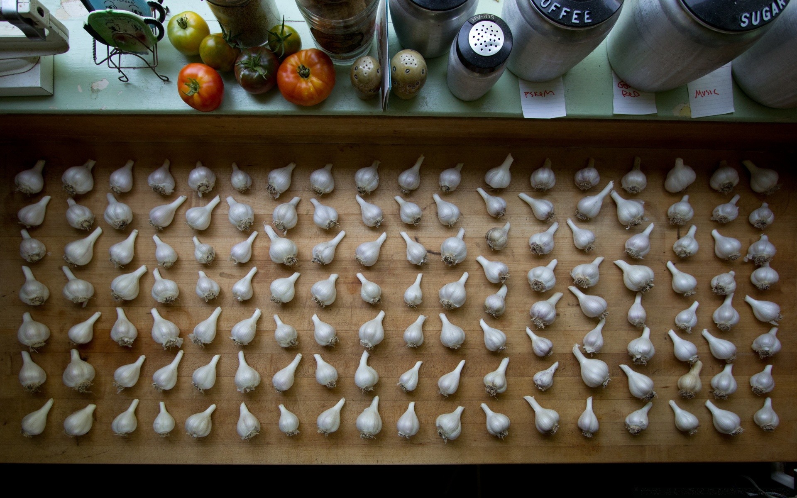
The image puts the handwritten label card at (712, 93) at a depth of 665 mm.
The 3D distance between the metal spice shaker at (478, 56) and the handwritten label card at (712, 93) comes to 326 mm.
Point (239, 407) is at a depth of 738 mm.
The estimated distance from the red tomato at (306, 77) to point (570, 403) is 566 mm.
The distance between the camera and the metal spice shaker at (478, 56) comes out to 567 mm.
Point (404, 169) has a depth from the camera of 773 mm.
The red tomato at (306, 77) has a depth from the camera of 619 mm.
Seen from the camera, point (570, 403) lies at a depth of 749 mm.
